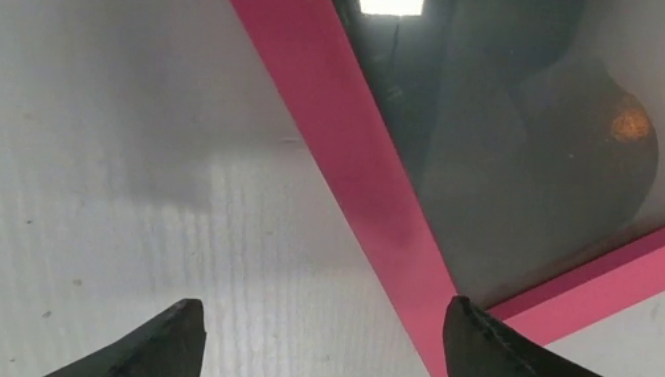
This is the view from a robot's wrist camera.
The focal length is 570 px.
Which is farther out, the spot at pixel column 402, row 41 or the spot at pixel column 537, row 257?
Answer: The spot at pixel column 537, row 257 is the more distant one.
Find the distance between the spot at pixel column 440, row 11 and the camera.
Answer: 15 cm, roughly.
what is distance between the spot at pixel column 510, row 37 and the spot at pixel column 286, row 224
Answer: About 8 cm, straight-line.
Estimate the camera's range to the spot at pixel column 567, row 87.
Answer: Estimated at 16 cm.
What distance is there between the spot at pixel column 17, row 269 and the spot at pixel column 402, row 41?
Answer: Roughly 13 cm.
Work out how far the spot at pixel column 17, row 269 is from the camera's viewpoint.
Answer: That's 17 cm.
Along the viewing direction, how far away is the spot at pixel column 286, row 224?
Answer: Roughly 17 cm from the viewpoint.
